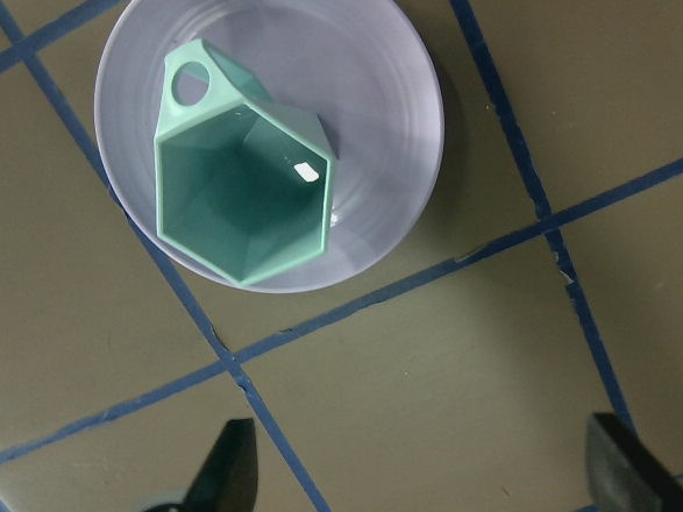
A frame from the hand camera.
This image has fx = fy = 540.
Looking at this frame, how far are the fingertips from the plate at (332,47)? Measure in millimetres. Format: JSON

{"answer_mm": 231}

